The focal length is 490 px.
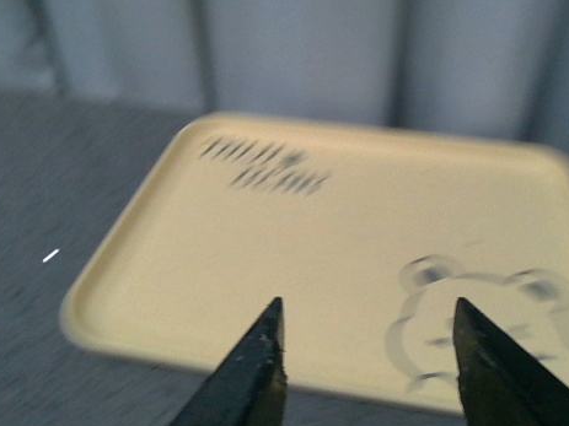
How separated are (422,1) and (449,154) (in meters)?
0.138

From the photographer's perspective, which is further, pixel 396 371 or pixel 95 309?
pixel 95 309

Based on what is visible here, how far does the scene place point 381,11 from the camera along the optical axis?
35.8 centimetres

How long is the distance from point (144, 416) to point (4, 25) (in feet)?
1.230

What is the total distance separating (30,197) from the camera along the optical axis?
17.47 inches

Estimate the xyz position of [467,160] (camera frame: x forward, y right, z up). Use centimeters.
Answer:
(43.0, 16.5, 4.8)

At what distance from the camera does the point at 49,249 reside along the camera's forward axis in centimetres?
39.6

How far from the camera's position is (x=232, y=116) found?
45.9cm

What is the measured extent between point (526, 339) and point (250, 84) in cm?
29.8

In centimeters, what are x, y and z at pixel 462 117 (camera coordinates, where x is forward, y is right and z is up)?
(42.0, 15.7, 8.5)

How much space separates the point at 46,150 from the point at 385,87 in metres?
0.323

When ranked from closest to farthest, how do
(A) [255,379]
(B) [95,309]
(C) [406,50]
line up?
(A) [255,379] → (B) [95,309] → (C) [406,50]

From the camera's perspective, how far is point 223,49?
1.357ft

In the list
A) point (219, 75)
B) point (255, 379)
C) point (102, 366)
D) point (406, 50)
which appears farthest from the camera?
point (219, 75)

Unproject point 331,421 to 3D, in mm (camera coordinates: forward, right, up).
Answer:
(276, 27, -118)

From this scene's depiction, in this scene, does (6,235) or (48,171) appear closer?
(6,235)

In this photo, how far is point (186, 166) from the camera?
0.446m

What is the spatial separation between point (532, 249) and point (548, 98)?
0.138 metres

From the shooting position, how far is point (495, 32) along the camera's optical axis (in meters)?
0.359

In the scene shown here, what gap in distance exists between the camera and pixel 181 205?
41.8 cm

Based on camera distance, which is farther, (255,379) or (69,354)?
(69,354)

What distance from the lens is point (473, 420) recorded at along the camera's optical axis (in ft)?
0.279

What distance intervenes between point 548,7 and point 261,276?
0.288 metres
